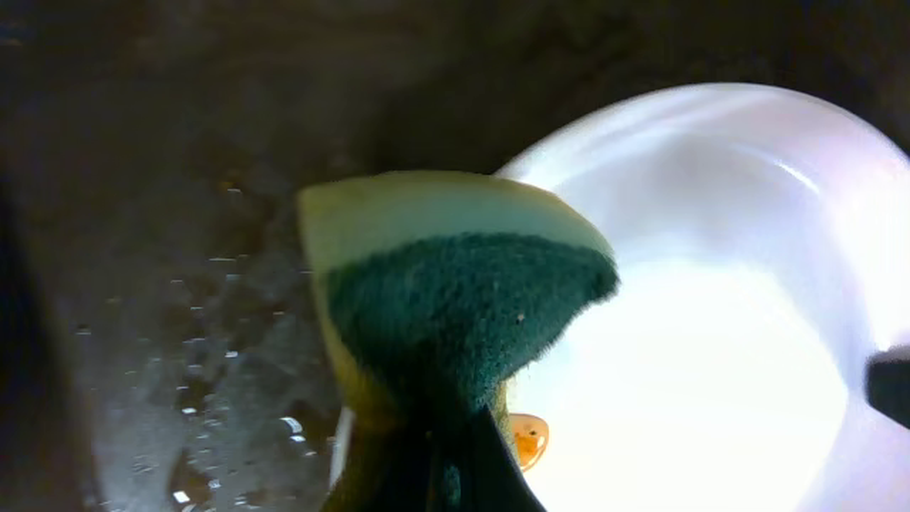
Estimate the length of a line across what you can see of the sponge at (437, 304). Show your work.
True span ~ 6.2 cm
Edge pixels: (298, 206), (522, 365)
Span in the image = sqrt((522 - 298)**2 + (365 - 206)**2) = 275 px
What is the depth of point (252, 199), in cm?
10.5
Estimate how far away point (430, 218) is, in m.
0.091
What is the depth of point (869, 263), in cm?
14.4
